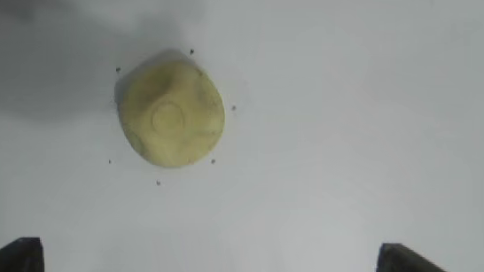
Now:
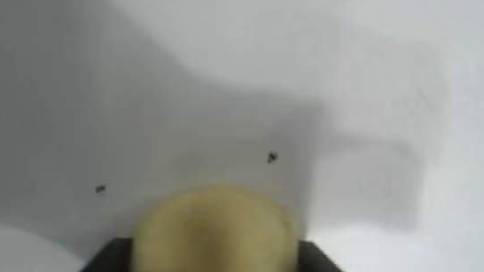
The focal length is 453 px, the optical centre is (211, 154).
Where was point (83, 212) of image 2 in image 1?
[112, 79]
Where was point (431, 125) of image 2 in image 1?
[262, 33]
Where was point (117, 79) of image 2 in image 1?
[127, 18]
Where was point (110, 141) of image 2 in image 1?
[124, 46]
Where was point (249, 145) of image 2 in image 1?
[185, 46]
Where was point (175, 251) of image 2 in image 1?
[152, 83]
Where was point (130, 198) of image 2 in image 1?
[133, 72]
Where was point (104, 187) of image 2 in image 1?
[121, 67]
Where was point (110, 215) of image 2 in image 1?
[124, 80]
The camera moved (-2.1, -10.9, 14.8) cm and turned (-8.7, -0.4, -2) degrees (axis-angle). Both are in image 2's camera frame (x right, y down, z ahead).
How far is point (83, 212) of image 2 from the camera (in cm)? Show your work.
Match in image 1: (112, 79)
Lens distortion: small
With the camera's turn undone = (112, 79) rotated by (8.7, 0.4, 2) degrees = (116, 3)
Parallax in y = 3 - 212 = -209 px
Pixels from centre = 3 - 154 = -151 px
Depth = (focal length * move down - pixels from centre * move ahead) / parallax = (453 * (-10.9) - (-151) * 14.8) / (-209) = (-4937.7 - (-2234.8)) / (-209) = -2702.9 / (-209) = 12.9 cm
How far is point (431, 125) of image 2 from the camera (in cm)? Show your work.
Match in image 1: (262, 33)
Lens distortion: small
With the camera's turn undone = (262, 33) rotated by (8.7, 0.4, 2) degrees = (274, -42)
Parallax in y = -42 - 125 = -167 px
Pixels from centre = -42 - 154 = -196 px
Depth = (focal length * move down - pixels from centre * move ahead) / parallax = (453 * (-10.9) - (-196) * 14.8) / (-167) = (-4937.7 - (-2900.8)) / (-167) = -2036.9 / (-167) = 12.2 cm
